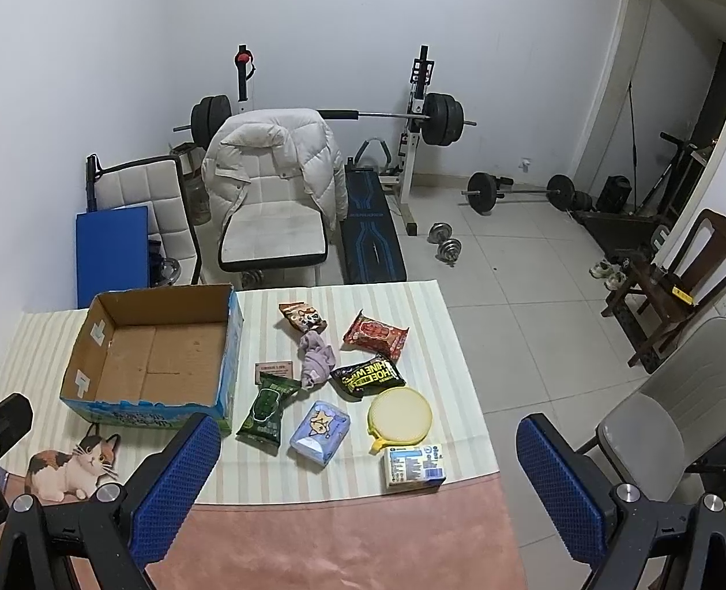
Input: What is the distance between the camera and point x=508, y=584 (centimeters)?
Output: about 40.0 centimeters
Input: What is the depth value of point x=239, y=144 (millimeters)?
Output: about 1306 millimeters
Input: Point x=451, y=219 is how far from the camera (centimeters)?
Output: about 208.8 centimeters
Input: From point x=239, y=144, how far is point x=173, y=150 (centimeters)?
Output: about 79.8 centimeters
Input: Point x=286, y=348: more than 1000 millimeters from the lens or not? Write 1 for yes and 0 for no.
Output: 0
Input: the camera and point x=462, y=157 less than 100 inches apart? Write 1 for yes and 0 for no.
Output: 1
